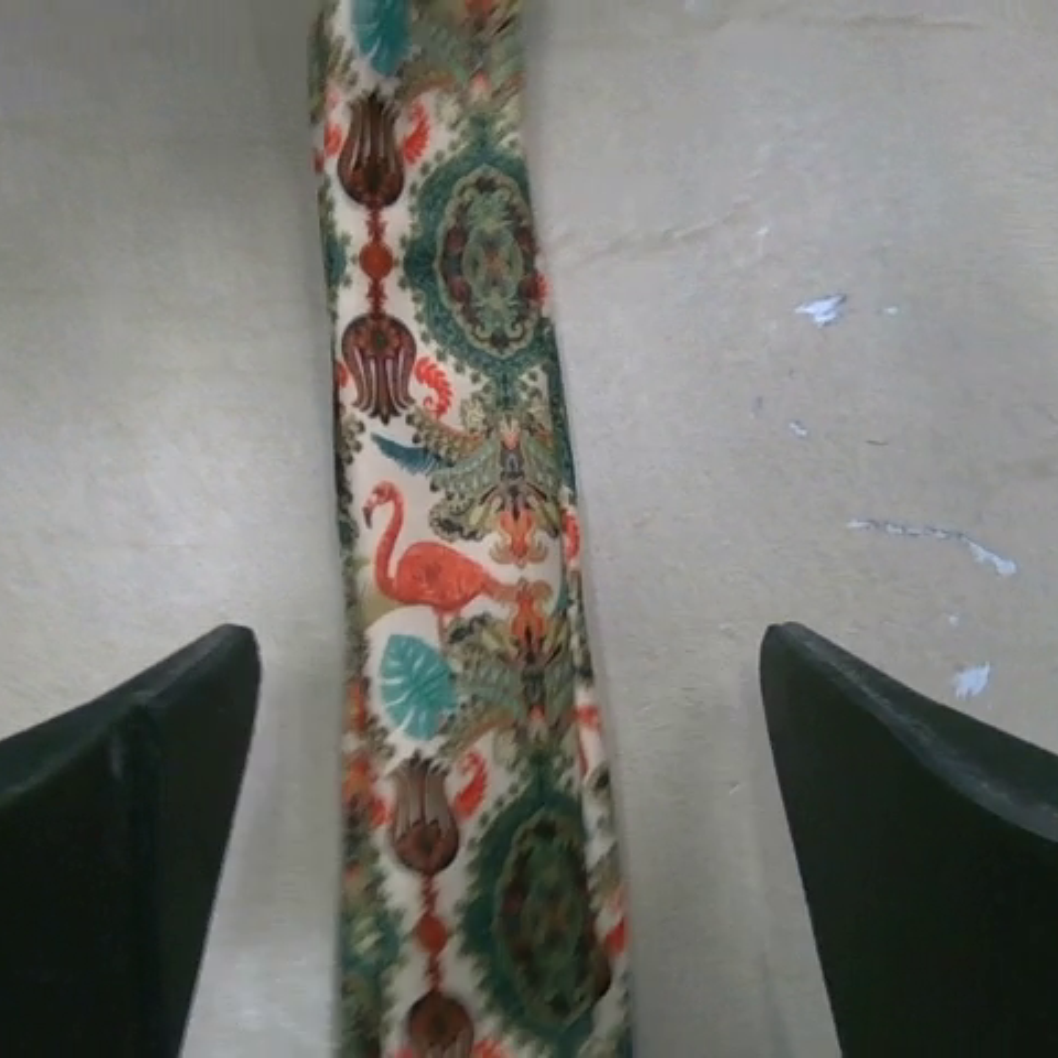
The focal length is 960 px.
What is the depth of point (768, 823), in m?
0.164
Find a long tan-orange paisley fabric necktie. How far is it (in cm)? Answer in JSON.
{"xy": [483, 968], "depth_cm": 15.1}
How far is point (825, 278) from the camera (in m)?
0.174
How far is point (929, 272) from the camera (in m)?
0.174
